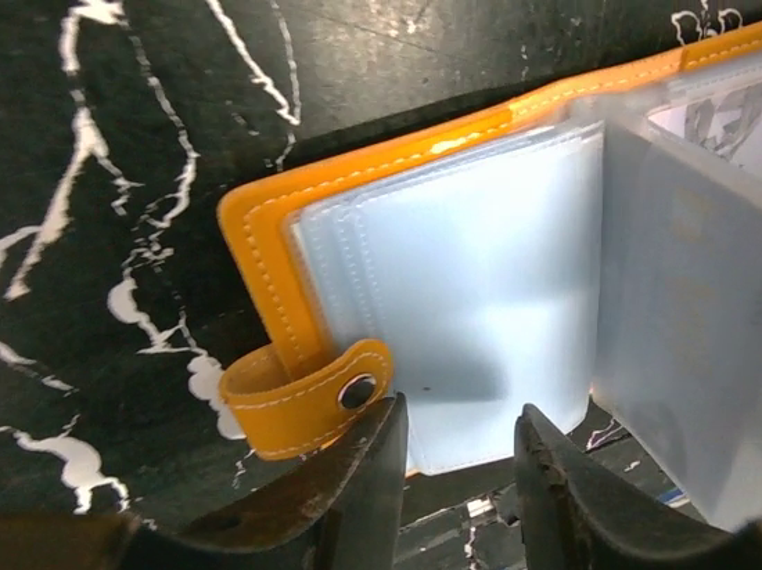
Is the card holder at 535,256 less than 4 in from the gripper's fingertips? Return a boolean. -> true
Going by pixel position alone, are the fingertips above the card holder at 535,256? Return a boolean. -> false
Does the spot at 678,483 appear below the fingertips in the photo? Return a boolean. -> true
